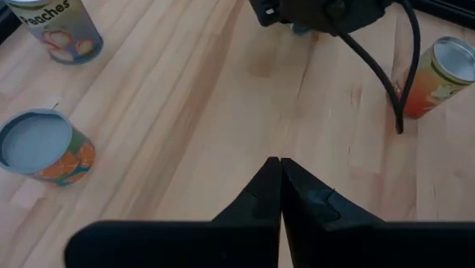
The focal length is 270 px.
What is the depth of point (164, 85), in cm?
35.3
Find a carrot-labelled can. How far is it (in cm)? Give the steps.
Location: (451, 68)
Endpoints: (422, 54), (450, 97)
Size in pixels = √((450 − 422)² + (97 − 54)²) = 51 px
Real size ≈ 6.5 cm
Distance = focal length × real size ÷ size in pixels = 270 × 6.5 ÷ 51 = 34.4 cm
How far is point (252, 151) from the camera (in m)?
0.34
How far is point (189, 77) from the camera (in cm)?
36.5
